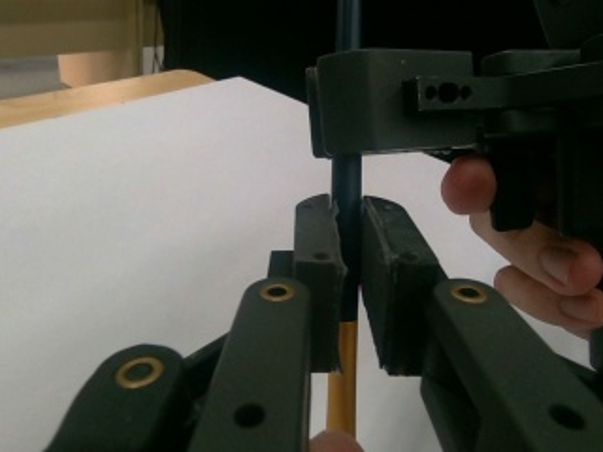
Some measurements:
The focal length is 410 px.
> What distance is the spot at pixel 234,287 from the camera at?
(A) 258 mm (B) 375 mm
(A)
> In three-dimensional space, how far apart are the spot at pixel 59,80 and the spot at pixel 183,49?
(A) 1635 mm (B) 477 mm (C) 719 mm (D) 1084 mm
(D)
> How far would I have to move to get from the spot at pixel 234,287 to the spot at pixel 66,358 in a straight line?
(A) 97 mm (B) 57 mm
(A)
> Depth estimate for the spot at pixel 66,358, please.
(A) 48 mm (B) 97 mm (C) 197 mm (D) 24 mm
(C)
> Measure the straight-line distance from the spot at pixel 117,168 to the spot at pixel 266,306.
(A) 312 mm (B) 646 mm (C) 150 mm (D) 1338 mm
(A)
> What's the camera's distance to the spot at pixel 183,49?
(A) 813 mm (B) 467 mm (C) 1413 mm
(C)
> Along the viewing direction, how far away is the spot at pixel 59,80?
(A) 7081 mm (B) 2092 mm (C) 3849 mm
(B)
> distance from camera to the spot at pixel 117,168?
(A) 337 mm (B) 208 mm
(A)
